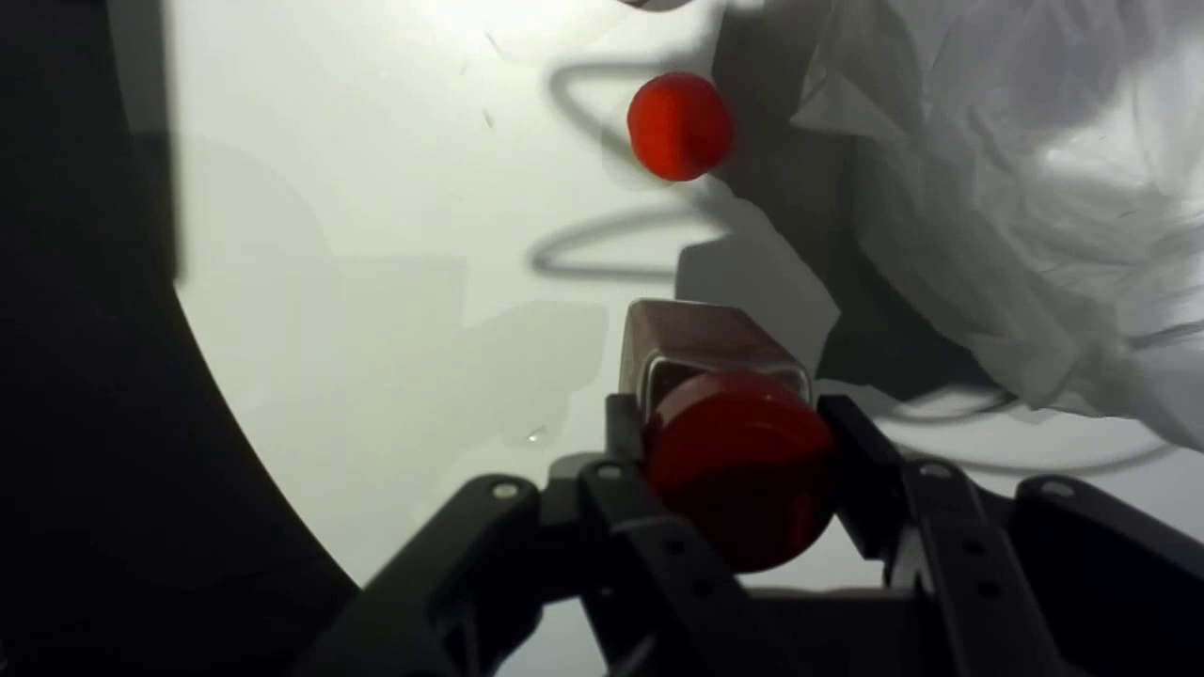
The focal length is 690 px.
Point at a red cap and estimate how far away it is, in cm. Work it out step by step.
Position in the image: (737, 440)
Endpoints: (671, 392), (819, 533)
Apparent size = √((819 − 671)² + (533 − 392)²) = 204 px
True size ≈ 4.3 cm
Distance = focal length × true size / apparent size = 690 × 4.3 / 204 = 14.5 cm
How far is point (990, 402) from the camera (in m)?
0.39
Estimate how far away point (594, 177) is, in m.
0.34
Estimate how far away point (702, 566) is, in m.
0.09
